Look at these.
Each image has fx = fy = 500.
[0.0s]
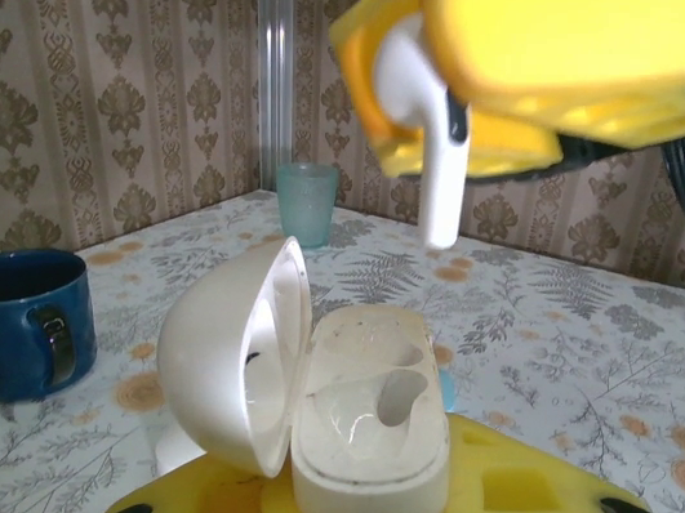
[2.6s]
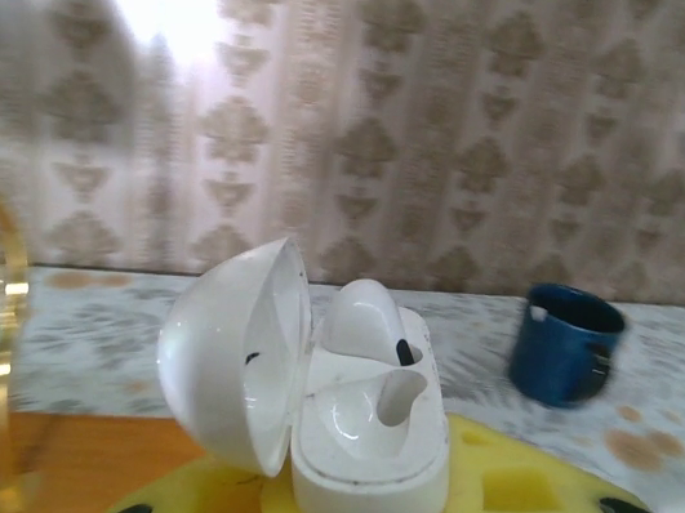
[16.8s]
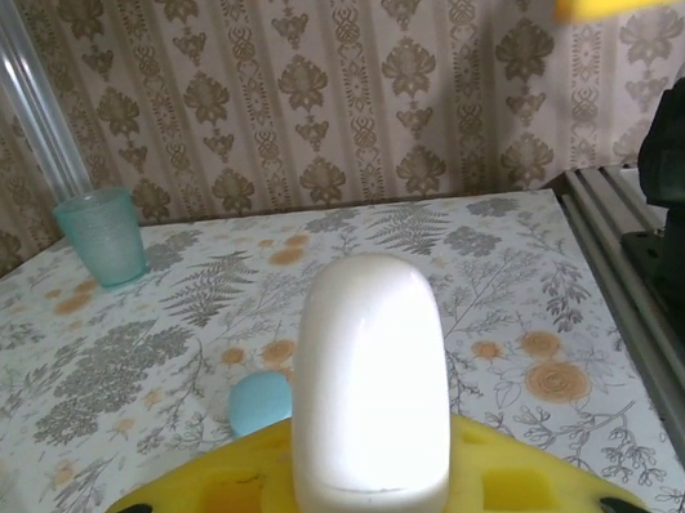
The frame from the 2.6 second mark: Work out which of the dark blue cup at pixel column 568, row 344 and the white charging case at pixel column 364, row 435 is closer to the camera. the white charging case
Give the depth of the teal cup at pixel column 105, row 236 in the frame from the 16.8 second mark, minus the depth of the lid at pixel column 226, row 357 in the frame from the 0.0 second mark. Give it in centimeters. 48.2 centimeters
